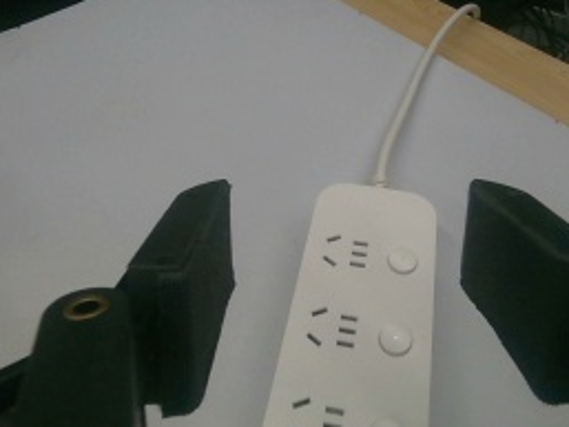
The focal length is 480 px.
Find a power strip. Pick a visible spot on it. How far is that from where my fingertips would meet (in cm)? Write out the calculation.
Where the fingertips would meet: pixel (334, 213), depth ≈ 11.2 cm
Power strip: pixel (350, 392), depth ≈ 20.4 cm
Ahead = object depth − fingertip depth = 20.4 − 11.2 = 9.2 cm
Right of the fingertips ≈ 1.5 cm
Down from the fingertips ≈ 8.2 cm
Total distance = √(ahead² + right² + down²) = √(9.2² + 1.5² + 8.2²) = 12.4 cm
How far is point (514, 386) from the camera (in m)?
0.237
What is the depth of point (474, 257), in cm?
9.5
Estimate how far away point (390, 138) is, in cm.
32.8
